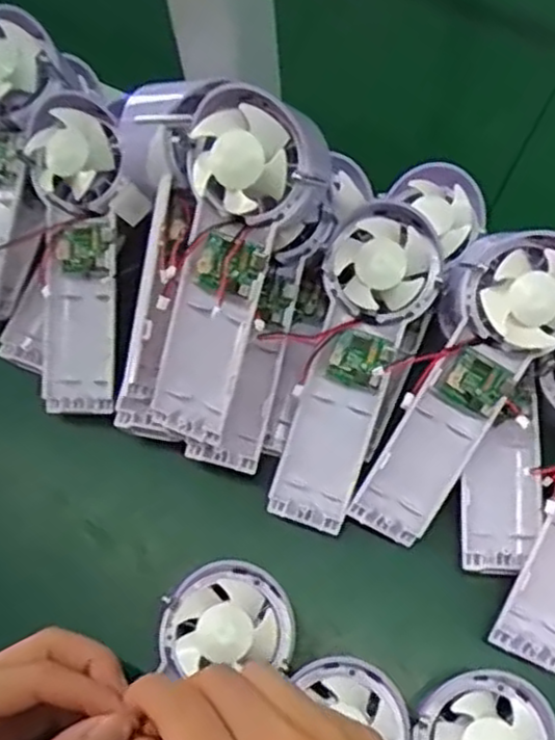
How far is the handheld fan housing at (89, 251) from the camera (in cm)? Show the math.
Endpoints: (77, 92), (101, 416)
Real size ~ 17.5 cm
Size in the image = sqrt((101 - 77)**2 + (416 - 92)**2) = 325 px
Focal length ~ 750 px
Distance from the camera = focal length * real size / size in the image = 750 * 17.5 / 325 = 40.4 cm
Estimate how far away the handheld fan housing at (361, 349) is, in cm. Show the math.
Endpoints: (406, 205), (293, 522)
Real size ~ 18.2 cm
Size in the image = sqrt((406 - 293)**2 + (522 - 205)**2) = 337 px
Distance from the camera = focal length * real size / size in the image = 750 * 18.2 / 337 = 40.5 cm
